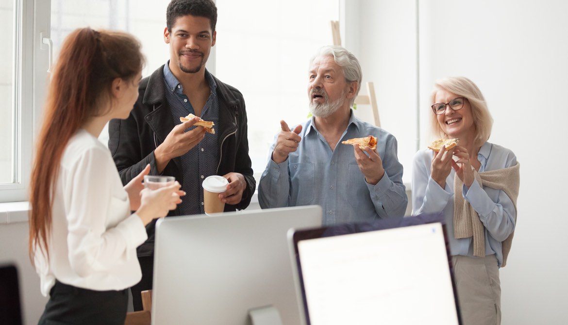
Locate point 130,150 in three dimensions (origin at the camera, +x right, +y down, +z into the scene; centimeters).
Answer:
(-62, -5, 188)

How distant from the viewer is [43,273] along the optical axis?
1.01 m

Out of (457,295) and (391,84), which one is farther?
(391,84)

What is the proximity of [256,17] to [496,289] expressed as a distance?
2.45m

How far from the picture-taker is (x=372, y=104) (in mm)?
3455

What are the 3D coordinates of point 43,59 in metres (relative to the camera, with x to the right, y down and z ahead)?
(-1.30, -0.55, 2.50)

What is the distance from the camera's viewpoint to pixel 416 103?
3.56 metres

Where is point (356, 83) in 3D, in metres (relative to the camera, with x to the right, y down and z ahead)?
(0.35, -0.38, 2.22)

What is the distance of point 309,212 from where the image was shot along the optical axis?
104 centimetres

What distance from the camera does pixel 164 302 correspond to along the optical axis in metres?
0.85

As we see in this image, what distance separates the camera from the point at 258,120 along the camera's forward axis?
3.47 metres

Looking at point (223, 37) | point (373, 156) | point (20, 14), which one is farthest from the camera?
point (223, 37)

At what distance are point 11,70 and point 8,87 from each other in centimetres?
10

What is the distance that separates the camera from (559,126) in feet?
8.71

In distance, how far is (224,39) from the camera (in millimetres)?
3285

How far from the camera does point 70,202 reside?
94 centimetres

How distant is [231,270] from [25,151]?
2.03 m

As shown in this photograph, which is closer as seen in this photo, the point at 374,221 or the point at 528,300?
the point at 374,221

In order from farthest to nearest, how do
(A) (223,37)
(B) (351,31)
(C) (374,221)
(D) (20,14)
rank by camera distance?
(B) (351,31) > (A) (223,37) > (D) (20,14) > (C) (374,221)

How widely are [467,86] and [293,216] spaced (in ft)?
4.59

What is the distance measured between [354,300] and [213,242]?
288 mm

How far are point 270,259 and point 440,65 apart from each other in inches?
113

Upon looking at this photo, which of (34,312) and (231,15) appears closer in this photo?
(34,312)
